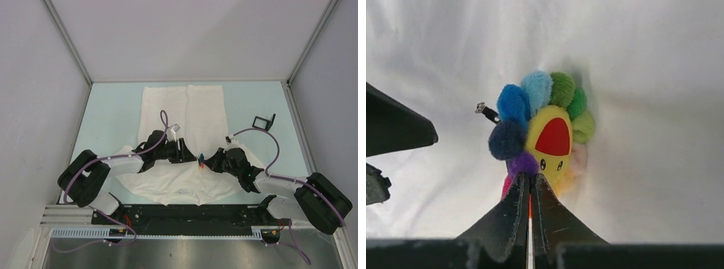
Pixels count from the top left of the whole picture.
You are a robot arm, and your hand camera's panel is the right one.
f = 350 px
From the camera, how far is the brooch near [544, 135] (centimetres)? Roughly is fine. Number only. 15
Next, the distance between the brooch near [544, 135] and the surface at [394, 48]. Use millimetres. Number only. 220
